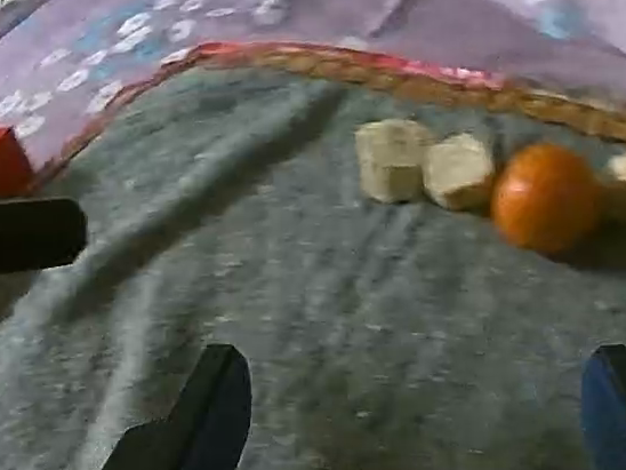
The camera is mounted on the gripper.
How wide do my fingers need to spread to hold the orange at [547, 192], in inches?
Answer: about 1.3 inches
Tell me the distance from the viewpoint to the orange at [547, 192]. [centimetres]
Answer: about 21.2 centimetres
